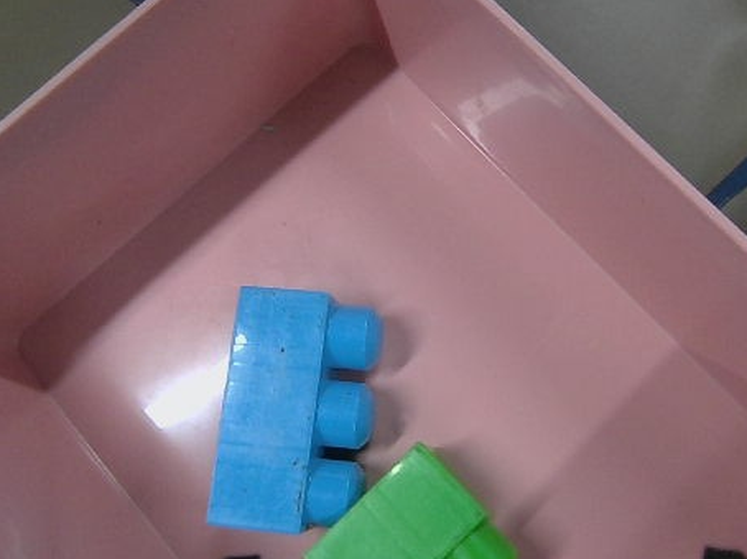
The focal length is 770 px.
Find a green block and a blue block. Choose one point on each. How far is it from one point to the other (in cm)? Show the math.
Green block: at (415, 525), depth: about 29.1 cm
Blue block: at (288, 410), depth: about 30.3 cm
Gap across the image: about 6.6 cm
Depth gap = 30.3 - 29.1 = 1.2 cm
Straight-line distance = sqrt(gap across the image^2 + depth gap^2) = sqrt(6.6^2 + 1.2^2) = 6.7 cm
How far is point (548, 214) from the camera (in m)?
0.343
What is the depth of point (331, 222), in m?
0.352
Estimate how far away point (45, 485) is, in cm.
29.3
